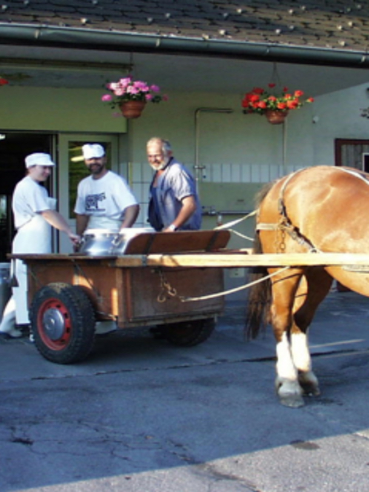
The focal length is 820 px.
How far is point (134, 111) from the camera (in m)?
9.22
